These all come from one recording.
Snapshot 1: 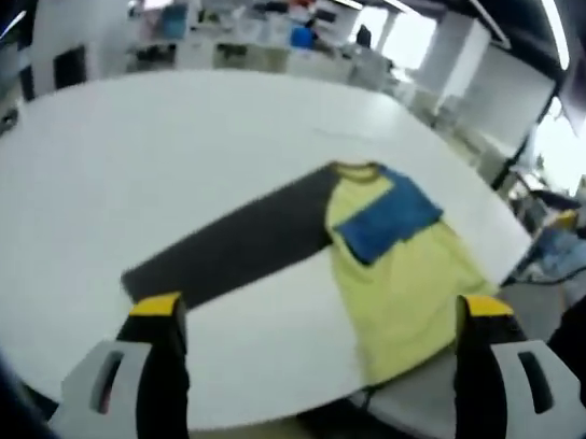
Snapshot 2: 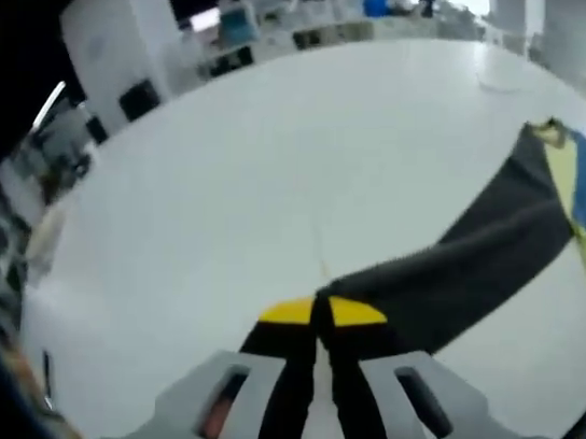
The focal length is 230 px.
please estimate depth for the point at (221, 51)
approx. 170.0cm
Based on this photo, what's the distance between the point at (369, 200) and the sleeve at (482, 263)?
approx. 13.4cm
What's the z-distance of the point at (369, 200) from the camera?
approx. 23.1cm
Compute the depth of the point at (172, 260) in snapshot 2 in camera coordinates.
approx. 25.5cm
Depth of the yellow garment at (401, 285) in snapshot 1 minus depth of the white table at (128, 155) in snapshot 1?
approx. -6.1cm
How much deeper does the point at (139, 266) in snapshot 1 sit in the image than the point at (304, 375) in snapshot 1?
approx. 3.6cm
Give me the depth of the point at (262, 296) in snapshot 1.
approx. 28.2cm
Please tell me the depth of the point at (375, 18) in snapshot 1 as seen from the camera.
approx. 384.3cm
